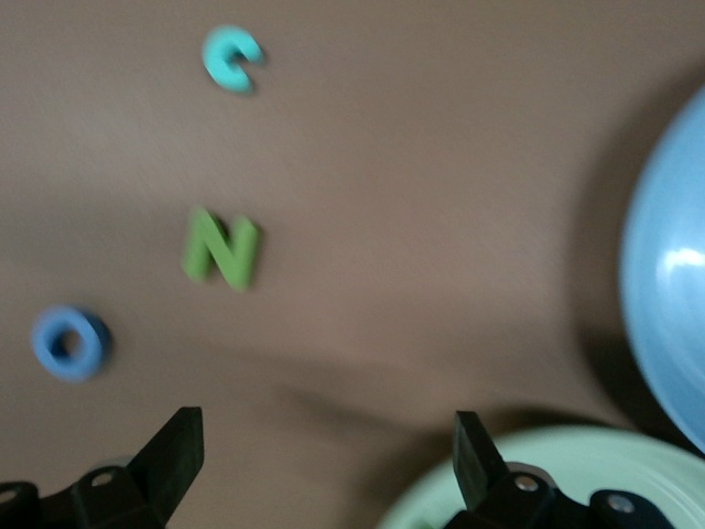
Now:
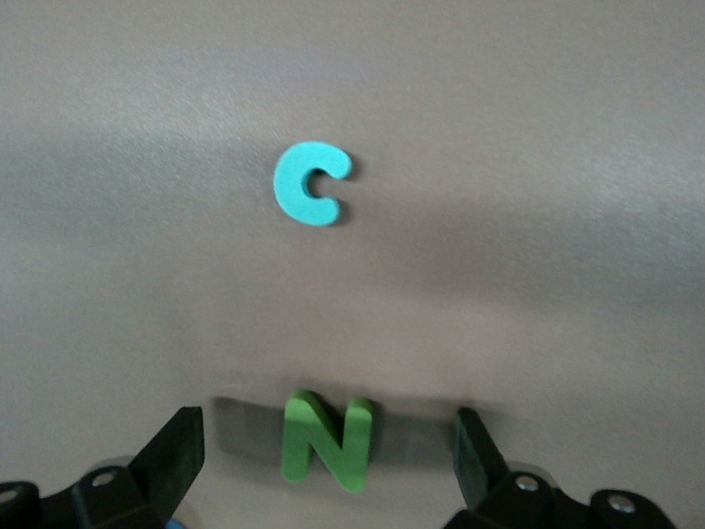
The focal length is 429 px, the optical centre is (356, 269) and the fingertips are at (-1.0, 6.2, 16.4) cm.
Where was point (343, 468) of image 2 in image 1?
[232, 270]
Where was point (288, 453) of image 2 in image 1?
[188, 248]
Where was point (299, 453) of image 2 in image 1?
[197, 250]
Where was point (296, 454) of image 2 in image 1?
[195, 251]
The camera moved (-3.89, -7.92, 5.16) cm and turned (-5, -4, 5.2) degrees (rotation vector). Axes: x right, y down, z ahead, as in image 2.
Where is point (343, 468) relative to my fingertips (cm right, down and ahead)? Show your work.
Same point in image 1: (232, 270)
Lens distortion: small
Corrected for the turn = (232, 270) rotated by (5, 4, -5.2) degrees = (262, 243)
Shift in y = 243 - 468 = -225 px
Pixels from centre = 243 - 269 = -26 px
Depth = (focal length * move down - pixels from centre * move ahead) / shift = (429 * (-7.92) - (-26) * 5.16) / (-225) = (-3397.68 - (-134.16)) / (-225) = -3263.52 / (-225) = 14.5 cm
Right of the camera = (x - centre x) * depth / focal length = (343 - 356) * 14.5 / 429 = -0.4 cm
Down from the camera = (y - centre y) * depth / focal length = (468 - 269) * 14.5 / 429 = 6.7 cm
From the fingertips = (right, down, depth) - fingertips = (-0.4, 6.7, 14.5) - (-1.0, 6.2, 16.4) = (0.6, 0.5, -1.9) cm
Is that point where the fingertips would close? yes
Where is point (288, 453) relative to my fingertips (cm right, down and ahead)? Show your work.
Same point in image 1: (188, 248)
Lens distortion: small
Corrected for the turn = (188, 248) rotated by (5, 4, -5.2) degrees = (218, 225)
Shift in y = 225 - 453 = -228 px
Pixels from centre = 225 - 269 = -44 px
Depth = (focal length * move down - pixels from centre * move ahead) / shift = (429 * (-7.92) - (-44) * 5.16) / (-228) = (-3397.68 - (-227.04)) / (-228) = -3170.64 / (-228) = 13.9 cm
Right of the camera = (x - centre x) * depth / focal length = (288 - 356) * 13.9 / 429 = -2.2 cm
Down from the camera = (y - centre y) * depth / focal length = (453 - 269) * 13.9 / 429 = 6.0 cm
From the fingertips = (right, down, depth) - fingertips = (-2.2, 6.0, 13.9) - (-1.0, 6.2, 16.4) = (-1.2, -0.2, -2.5) cm
Is that point where the fingertips would close? yes
